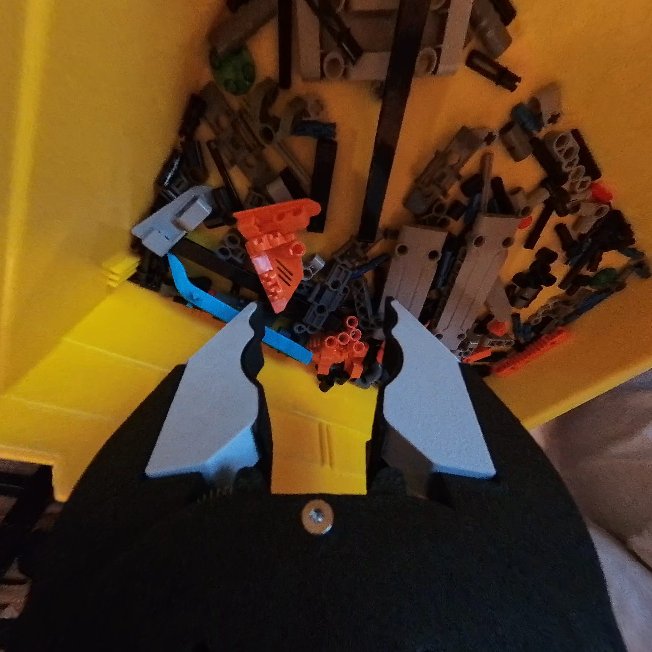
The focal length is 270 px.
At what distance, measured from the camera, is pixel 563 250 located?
16.2 centimetres

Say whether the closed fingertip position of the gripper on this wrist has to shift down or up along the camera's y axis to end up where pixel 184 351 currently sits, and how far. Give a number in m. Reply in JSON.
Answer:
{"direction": "down", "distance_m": 0.027}

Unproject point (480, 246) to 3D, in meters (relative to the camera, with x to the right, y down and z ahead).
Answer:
(0.080, -0.042, 0.143)

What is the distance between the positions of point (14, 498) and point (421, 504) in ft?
8.148

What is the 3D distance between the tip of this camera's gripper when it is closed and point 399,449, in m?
0.098

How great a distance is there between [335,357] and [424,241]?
0.086 metres

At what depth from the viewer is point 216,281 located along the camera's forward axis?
0.503 ft

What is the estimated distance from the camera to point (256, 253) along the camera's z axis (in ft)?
0.448

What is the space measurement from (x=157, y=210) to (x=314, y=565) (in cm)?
14.3

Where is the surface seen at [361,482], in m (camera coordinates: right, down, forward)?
(0.021, 0.093, 0.163)

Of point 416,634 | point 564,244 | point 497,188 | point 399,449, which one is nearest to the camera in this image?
point 416,634

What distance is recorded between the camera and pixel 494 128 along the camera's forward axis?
0.122m

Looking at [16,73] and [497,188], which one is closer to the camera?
[16,73]

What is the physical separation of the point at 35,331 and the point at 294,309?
10.5 cm

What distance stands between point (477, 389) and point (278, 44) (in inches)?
5.29

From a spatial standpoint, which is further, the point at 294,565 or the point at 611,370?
the point at 611,370

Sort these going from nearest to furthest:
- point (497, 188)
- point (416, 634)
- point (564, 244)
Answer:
1. point (416, 634)
2. point (497, 188)
3. point (564, 244)

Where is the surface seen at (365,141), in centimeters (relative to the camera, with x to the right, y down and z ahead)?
(1.7, -8.1, 12.0)

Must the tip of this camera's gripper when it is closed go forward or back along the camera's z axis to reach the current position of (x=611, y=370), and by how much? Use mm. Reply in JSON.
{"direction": "forward", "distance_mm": 22}

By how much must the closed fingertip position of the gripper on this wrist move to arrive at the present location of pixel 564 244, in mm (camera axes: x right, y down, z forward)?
(139, -33, 5)

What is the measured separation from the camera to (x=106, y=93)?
63mm

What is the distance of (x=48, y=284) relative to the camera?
8.3 cm

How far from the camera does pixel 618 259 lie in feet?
0.568

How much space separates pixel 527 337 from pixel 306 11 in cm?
22.3

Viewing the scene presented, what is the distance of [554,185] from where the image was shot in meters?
0.137

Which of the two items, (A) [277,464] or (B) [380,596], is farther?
(A) [277,464]

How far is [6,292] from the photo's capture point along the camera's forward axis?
2.71 inches
